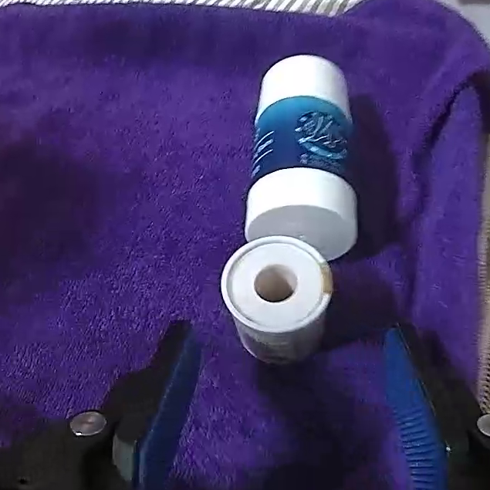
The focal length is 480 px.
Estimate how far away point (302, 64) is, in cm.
17.8
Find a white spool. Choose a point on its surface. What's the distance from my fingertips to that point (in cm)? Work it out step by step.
Where the fingertips would meet: at (296, 343), depth ≈ 12.9 cm
White spool: at (275, 285), depth ≈ 13.4 cm
Ahead = object depth − fingertip depth = 13.4 − 12.9 = 0.5 cm
Right of the fingertips ≈ -0.6 cm
Down from the fingertips ≈ -1.6 cm
Straight-line distance = √(ahead² + right² + down²) = √(0.5² + (-0.6)² + (-1.6)²) = 1.8 cm
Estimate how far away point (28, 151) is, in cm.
20.5
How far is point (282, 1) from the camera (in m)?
0.286
